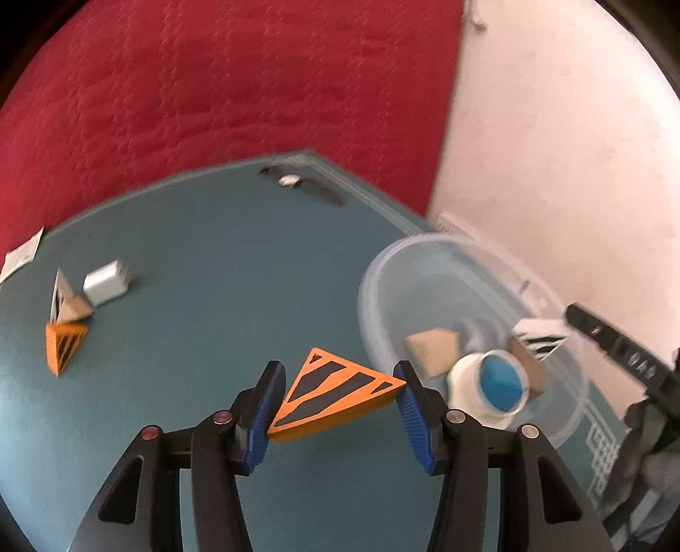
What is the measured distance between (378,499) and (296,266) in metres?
0.207

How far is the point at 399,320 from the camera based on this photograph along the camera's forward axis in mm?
211

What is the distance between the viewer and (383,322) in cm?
18.7

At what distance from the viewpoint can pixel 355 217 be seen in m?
0.326

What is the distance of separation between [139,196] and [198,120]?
7.05 inches

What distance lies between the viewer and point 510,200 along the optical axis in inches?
24.42

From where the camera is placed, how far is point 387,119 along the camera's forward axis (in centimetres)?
55.9

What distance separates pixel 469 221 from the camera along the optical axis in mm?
781

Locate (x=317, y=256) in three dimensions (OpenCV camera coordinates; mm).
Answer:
(-23, -42, 262)

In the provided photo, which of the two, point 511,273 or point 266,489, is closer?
point 266,489

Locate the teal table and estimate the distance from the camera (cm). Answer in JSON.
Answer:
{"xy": [221, 263], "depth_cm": 24.0}

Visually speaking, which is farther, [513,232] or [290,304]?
[513,232]

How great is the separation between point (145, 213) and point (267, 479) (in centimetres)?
38.3

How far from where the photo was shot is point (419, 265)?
247 mm

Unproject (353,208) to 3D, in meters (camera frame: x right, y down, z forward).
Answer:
(0.017, -0.122, 0.342)

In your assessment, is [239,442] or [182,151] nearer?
[239,442]

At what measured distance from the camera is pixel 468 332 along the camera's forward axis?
0.690 feet

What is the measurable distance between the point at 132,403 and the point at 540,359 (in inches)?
13.06
